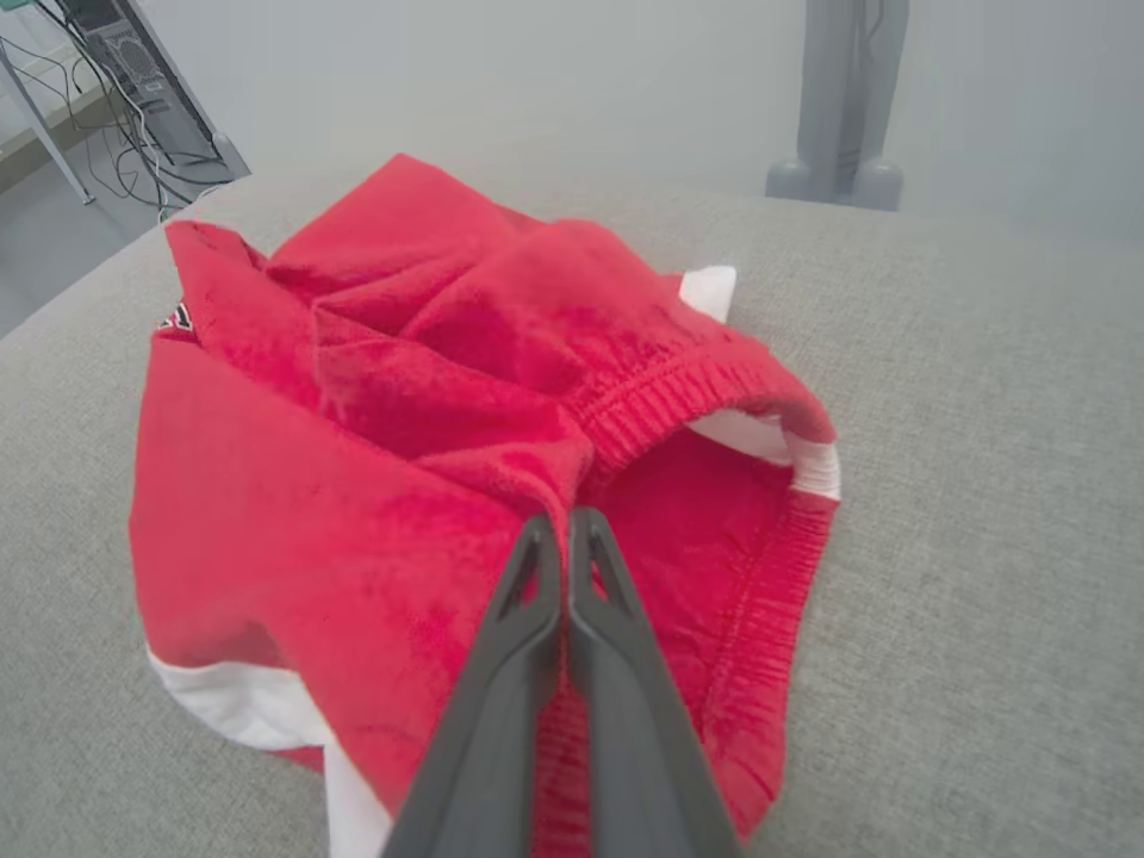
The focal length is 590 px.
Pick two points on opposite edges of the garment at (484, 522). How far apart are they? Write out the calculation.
Physical span ≈ 18.4 cm
Edge pixels: (136, 471), (813, 571)
Apparent span = √((813 − 136)² + (571 − 471)²) = 684 px
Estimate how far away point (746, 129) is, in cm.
54.5
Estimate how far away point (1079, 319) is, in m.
0.21
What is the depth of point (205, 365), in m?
0.16
